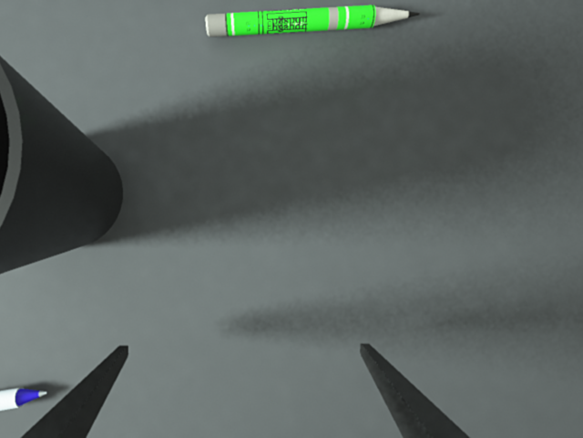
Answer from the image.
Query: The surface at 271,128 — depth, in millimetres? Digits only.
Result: 189
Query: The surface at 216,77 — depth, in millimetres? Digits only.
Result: 187
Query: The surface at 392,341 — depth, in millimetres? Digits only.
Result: 190
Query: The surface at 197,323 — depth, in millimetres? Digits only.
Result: 181
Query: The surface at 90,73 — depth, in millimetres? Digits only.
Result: 181
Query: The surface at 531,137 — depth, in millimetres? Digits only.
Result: 201
